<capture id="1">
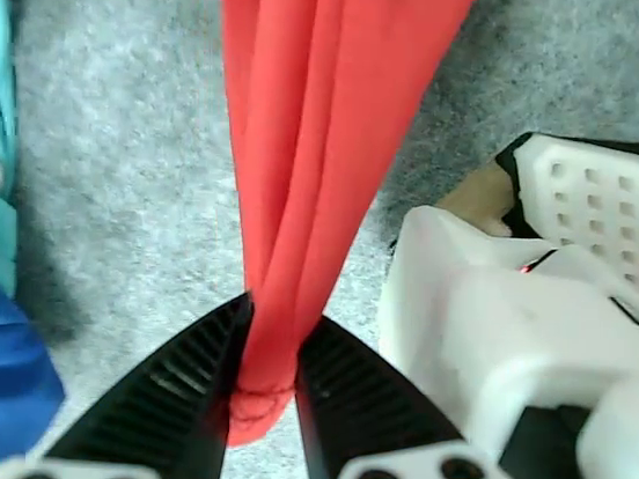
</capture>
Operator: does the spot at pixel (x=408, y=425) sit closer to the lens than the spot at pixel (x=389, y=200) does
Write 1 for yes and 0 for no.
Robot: 1
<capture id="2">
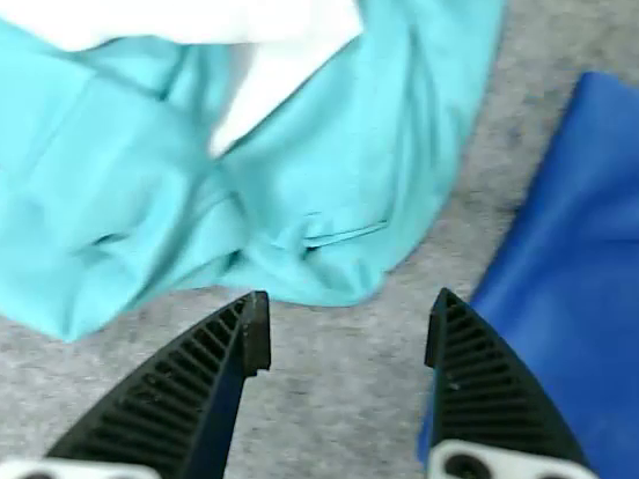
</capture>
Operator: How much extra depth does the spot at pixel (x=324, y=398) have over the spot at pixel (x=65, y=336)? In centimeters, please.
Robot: 5.2
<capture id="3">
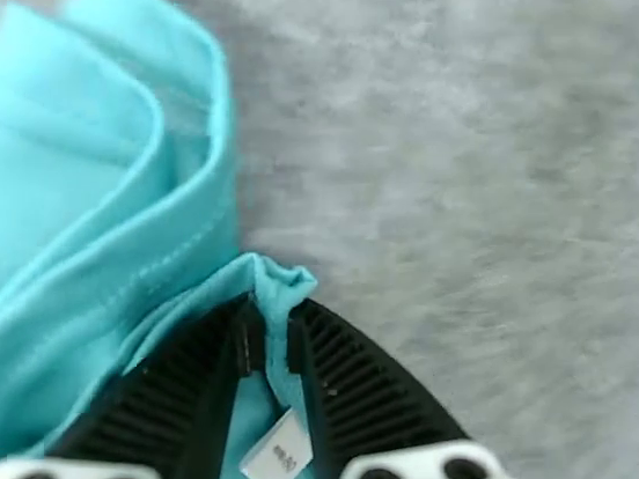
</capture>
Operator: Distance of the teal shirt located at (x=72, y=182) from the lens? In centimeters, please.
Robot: 10.5
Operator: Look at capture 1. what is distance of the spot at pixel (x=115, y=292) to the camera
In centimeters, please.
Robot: 19.8
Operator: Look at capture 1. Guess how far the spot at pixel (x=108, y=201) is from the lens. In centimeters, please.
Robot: 18.2
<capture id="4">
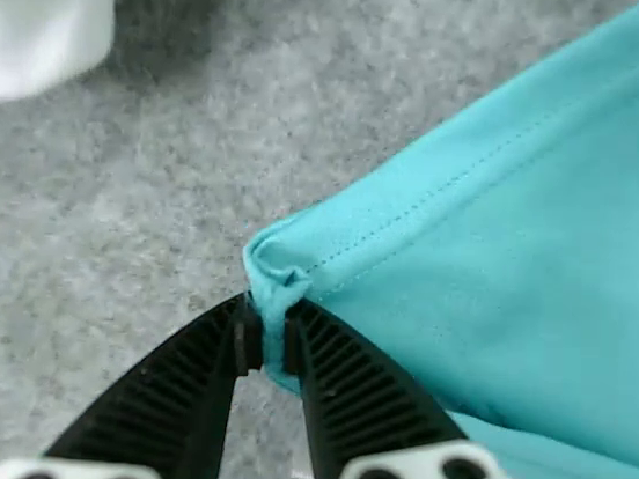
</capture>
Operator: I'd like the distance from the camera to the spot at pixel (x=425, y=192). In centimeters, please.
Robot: 12.1
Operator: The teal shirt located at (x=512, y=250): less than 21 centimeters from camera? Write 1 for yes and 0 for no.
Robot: 1
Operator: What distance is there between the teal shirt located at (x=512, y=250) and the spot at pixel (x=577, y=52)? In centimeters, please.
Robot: 4.5
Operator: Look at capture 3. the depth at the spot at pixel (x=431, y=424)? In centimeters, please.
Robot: 8.7
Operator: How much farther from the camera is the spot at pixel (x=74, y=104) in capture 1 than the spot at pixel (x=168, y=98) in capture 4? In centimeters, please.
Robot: 4.8
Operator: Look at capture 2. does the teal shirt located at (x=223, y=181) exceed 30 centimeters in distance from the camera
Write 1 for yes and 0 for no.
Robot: 0
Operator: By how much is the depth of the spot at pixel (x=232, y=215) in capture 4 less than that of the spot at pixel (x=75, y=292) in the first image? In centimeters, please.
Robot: 7.1
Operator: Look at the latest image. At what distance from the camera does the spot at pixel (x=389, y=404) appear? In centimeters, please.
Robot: 9.1
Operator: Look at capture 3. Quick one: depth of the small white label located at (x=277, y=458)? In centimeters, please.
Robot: 13.1
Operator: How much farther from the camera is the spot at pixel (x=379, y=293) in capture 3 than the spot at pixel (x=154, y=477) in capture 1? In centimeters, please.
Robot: 5.7
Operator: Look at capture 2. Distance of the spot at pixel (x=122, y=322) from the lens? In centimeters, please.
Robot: 20.0
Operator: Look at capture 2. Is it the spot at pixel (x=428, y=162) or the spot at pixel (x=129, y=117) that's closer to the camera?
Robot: spot at pixel (x=129, y=117)
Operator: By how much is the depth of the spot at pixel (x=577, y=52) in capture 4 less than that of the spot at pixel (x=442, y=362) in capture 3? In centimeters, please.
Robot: 2.9
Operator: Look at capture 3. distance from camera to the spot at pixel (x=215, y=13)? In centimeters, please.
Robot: 10.2
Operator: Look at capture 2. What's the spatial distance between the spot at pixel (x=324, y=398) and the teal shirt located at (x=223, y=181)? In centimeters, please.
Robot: 10.4
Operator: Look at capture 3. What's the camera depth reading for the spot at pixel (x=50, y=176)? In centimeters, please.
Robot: 10.4
